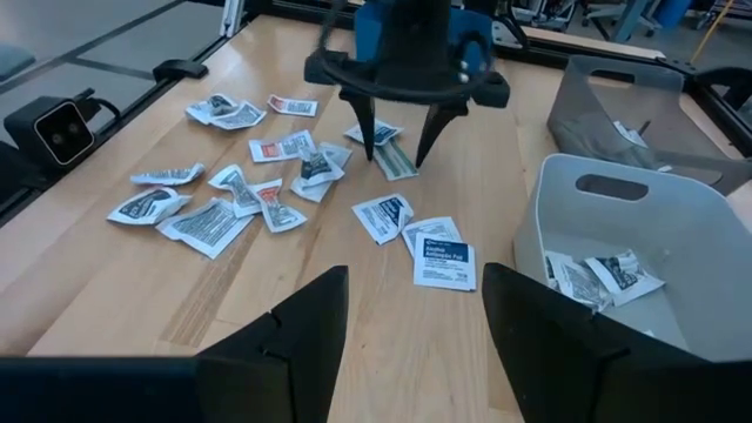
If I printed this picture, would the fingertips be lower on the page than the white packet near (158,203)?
Yes.
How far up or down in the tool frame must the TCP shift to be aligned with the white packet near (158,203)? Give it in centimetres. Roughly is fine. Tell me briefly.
It's 5 cm down.
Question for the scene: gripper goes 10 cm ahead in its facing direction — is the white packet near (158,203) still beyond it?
Yes.
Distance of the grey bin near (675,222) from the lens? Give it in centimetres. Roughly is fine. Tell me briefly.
Depth: 31 cm.
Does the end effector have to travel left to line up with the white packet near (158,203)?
Yes.
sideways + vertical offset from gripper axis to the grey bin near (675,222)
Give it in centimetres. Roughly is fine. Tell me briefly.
Move 23 cm right and 6 cm down.
